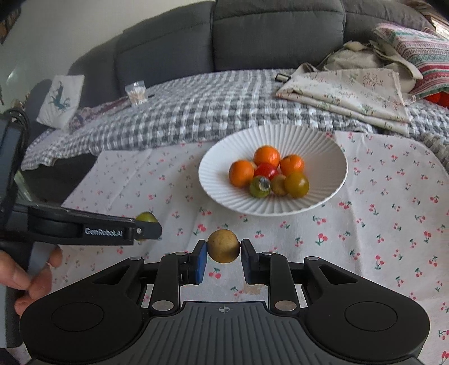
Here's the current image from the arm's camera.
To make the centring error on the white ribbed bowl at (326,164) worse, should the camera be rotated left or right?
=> Left
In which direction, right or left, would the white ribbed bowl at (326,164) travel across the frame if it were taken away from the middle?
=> Right
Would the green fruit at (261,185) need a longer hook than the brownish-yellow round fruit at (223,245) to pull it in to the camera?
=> Yes
